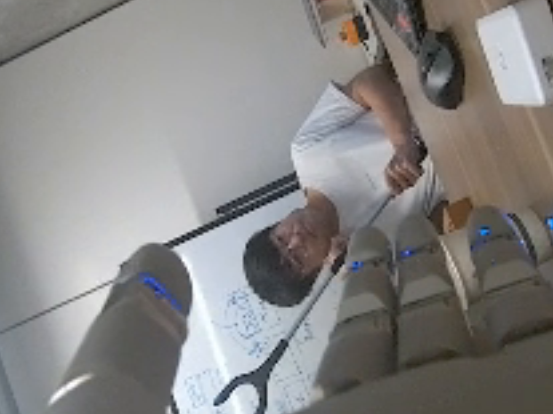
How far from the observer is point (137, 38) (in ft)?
7.350

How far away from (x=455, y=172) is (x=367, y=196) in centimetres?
62.3

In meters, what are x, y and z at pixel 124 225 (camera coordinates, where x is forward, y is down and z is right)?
(2.211, 0.065, -0.572)

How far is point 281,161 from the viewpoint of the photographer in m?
2.204

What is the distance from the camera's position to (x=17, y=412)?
2.191m

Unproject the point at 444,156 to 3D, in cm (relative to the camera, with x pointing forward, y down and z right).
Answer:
(101.3, -7.9, 28.6)

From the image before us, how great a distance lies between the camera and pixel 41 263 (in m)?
2.217

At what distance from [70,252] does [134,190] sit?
0.322 m

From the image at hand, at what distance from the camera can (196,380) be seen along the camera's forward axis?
1.881 meters

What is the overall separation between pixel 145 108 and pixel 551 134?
186.1 centimetres

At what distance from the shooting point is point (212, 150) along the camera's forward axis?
2.213m

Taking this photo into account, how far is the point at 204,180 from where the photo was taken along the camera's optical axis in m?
2.209

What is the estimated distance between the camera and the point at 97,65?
2.242 metres

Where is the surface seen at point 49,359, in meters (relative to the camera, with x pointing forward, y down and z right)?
(2.172, 0.518, -0.840)

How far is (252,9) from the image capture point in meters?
2.231
